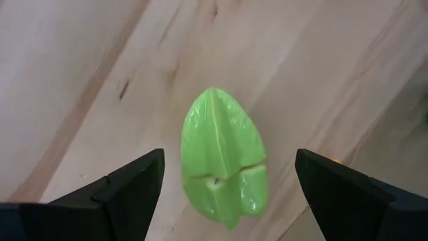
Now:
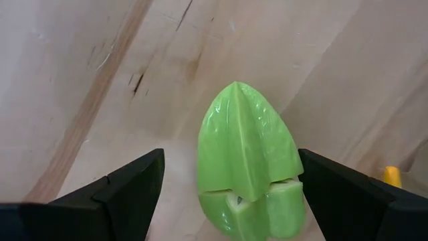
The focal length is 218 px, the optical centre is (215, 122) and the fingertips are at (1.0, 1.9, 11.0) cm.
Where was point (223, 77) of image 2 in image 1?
[198, 83]
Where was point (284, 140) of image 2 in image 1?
[250, 133]
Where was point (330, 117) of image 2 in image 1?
[287, 117]
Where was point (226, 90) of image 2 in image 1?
[203, 94]
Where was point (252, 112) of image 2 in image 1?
[225, 111]
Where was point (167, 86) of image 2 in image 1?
[150, 91]
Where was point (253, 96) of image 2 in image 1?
[226, 98]
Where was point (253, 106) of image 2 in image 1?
[226, 106]
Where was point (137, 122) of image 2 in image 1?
[123, 122]
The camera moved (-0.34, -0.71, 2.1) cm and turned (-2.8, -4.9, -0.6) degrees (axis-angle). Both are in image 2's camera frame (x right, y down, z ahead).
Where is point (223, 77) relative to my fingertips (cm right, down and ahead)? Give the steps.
In image 1: (198, 83)
Lens distortion: small
Without the rotation = (198, 83) rotated by (2.8, 4.9, 0.6) degrees = (217, 72)
Parallax in x = 217 - 223 = -6 px, too small to triangulate
Depth ≈ 11.2 cm
Right of the camera = (x - centre x) * depth / focal length = (223 - 215) * 11.2 / 218 = 0.4 cm
Down from the camera = (y - centre y) * depth / focal length = (77 - 122) * 11.2 / 218 = -2.3 cm
Offset = (right, down, depth) - fingertips = (0.4, -2.3, 11.2) - (1.0, 1.9, 11.0) = (-0.6, -4.2, 0.2) cm
Between the fingers? no
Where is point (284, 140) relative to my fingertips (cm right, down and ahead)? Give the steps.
In image 1: (250, 133)
Lens distortion: small
Without the rotation = (250, 133) rotated by (2.8, 4.9, 0.6) degrees = (269, 123)
Parallax in y = 123 - 140 = -17 px
Pixels from centre = 123 - 122 = 1 px
Depth = (focal length * move down - pixels from centre * move ahead) / parallax = (218 * (-0.71) - 1 * 2.1) / (-17) = (-154.78 - 2.1) / (-17) = -156.88 / (-17) = 9.2 cm
Right of the camera = (x - centre x) * depth / focal length = (284 - 215) * 9.2 / 218 = 2.9 cm
Down from the camera = (y - centre y) * depth / focal length = (140 - 122) * 9.2 / 218 = 0.8 cm
Offset = (right, down, depth) - fingertips = (2.9, 0.8, 9.2) - (1.0, 1.9, 11.0) = (1.9, -1.1, -1.8) cm
Between the fingers? maybe
